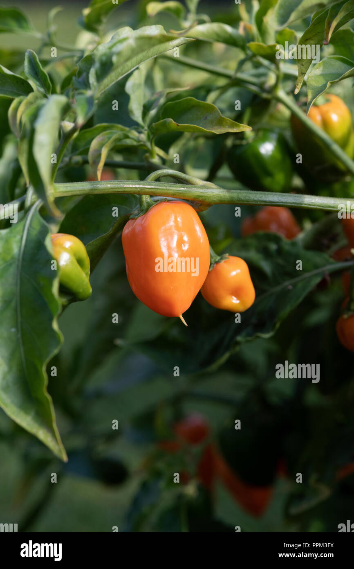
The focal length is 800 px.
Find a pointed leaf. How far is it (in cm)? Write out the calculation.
Location: (48, 144)
Edges: (52, 213), (53, 95)
Span in pixels = √((53 - 52)² + (213 - 95)²) = 118 px
Actual span ≈ 4.1 cm
Depth = focal length × actual span / span in pixels = 800 × 4.1 / 118 = 27.8 cm
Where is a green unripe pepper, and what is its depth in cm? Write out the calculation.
Location: (72, 265)
Edges: (62, 233), (84, 300)
Span in pixels = √((84 - 62)² + (300 - 233)²) = 71 px
Actual span ≈ 2.9 cm
Depth = focal length × actual span / span in pixels = 800 × 2.9 / 71 = 32.7 cm
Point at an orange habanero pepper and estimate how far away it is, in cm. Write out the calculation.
Location: (166, 257)
Edges: (166, 201), (167, 315)
Span in pixels = √((167 - 166)² + (315 - 201)²) = 114 px
Actual span ≈ 4.7 cm
Depth = focal length × actual span / span in pixels = 800 × 4.7 / 114 = 33.0 cm
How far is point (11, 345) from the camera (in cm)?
31.6
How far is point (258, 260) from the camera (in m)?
0.411
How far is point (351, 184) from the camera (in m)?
0.443
